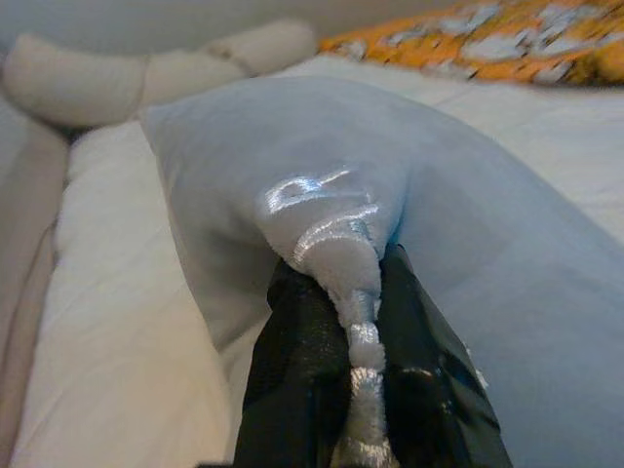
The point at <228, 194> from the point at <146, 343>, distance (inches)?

~11.2 inches.

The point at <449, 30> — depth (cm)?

~101.1 centimetres.

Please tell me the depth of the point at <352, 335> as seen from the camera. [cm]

~6.1 centimetres.

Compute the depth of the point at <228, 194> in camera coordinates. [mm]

~107 millimetres.

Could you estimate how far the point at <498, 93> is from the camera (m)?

~0.657 metres.

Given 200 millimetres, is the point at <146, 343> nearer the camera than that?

No.

